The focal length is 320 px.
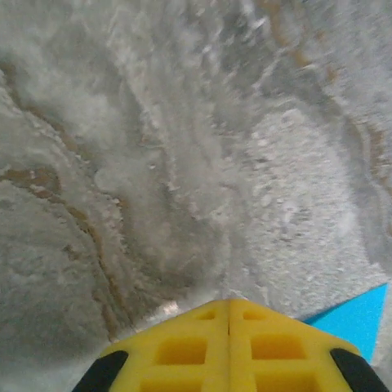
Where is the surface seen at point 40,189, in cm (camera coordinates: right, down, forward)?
(-3.4, -0.1, 7.2)

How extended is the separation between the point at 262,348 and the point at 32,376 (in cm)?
5.8

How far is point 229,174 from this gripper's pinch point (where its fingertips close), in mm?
42

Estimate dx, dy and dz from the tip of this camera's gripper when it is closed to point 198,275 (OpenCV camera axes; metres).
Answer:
(-0.008, -0.011, 0.007)

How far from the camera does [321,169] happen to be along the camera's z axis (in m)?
0.113

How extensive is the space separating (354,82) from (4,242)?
0.116 metres

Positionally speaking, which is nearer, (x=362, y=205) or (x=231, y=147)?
(x=231, y=147)

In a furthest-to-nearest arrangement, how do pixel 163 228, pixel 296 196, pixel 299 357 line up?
pixel 296 196, pixel 163 228, pixel 299 357

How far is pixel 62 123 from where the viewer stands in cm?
7.1

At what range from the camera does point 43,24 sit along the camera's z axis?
0.064 metres

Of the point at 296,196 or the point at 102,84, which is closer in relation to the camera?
the point at 102,84

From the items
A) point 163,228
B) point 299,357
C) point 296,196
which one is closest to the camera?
point 299,357

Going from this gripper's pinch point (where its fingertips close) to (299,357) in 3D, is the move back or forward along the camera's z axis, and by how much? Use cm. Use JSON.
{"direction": "back", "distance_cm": 2.8}

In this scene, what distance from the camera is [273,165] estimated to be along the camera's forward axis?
0.334ft

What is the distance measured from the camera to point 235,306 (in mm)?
82

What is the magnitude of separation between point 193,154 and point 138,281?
3.8 centimetres

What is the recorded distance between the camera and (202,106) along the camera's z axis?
8.5cm

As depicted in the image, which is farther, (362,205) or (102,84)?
(362,205)

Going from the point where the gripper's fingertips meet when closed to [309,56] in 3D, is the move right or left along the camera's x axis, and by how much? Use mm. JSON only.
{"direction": "right", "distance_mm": 26}

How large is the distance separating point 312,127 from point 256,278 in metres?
0.056

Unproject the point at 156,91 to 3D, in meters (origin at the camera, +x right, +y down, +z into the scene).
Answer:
(-0.009, -0.025, 0.078)

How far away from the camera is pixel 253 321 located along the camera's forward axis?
2.90 inches

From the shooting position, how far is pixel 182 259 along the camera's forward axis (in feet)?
0.311

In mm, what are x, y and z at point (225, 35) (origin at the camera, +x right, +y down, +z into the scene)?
(8, -41, 82)

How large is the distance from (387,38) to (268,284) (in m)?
0.100

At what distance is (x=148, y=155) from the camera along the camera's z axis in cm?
8.1

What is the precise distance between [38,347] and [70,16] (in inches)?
3.00
